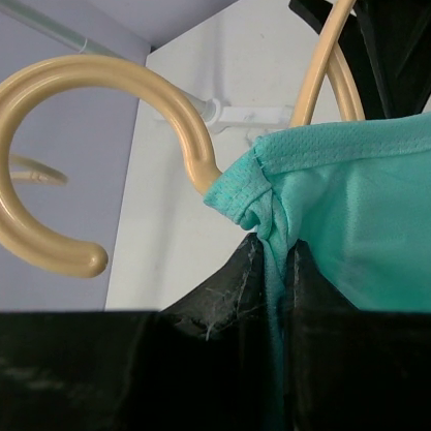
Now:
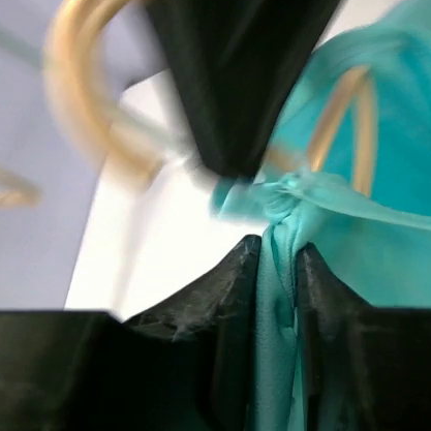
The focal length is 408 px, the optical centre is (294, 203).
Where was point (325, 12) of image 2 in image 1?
moved
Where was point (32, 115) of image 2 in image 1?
hidden
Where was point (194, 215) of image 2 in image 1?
hidden
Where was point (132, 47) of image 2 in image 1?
[152, 8]
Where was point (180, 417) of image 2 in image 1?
on the gripper
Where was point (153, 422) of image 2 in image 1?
on the gripper
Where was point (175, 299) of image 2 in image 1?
on the gripper
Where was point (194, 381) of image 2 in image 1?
on the gripper
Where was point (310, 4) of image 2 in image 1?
moved
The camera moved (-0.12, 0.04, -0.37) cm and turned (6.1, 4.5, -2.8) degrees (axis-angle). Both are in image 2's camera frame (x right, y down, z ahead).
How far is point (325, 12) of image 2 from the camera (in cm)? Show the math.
In image 1: it moved, so can't triangulate
Depth by eye ≈ 13.6 cm
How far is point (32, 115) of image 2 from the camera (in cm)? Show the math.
In image 1: hidden, so can't triangulate
Depth by eye ≈ 77.9 cm
